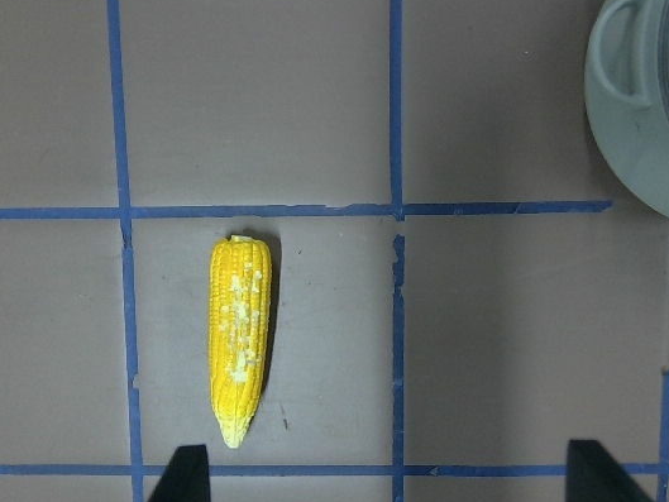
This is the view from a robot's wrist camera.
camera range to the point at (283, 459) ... 54.3 cm
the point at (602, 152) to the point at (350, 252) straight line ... 22.0 cm
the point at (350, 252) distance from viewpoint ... 51.7 cm
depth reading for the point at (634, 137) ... 41.4 cm
